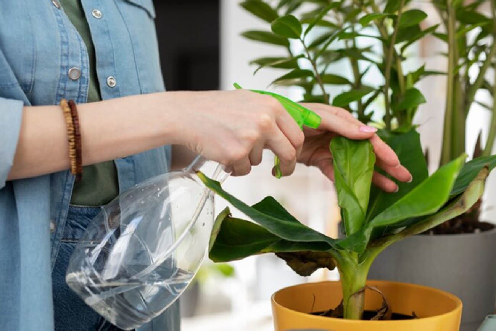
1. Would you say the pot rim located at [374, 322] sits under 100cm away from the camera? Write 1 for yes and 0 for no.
1
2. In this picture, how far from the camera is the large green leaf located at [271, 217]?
approx. 78.5cm
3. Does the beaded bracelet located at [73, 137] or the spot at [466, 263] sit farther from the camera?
the spot at [466, 263]
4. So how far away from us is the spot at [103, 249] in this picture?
approx. 87.1cm
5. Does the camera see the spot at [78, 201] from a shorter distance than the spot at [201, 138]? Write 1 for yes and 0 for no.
0
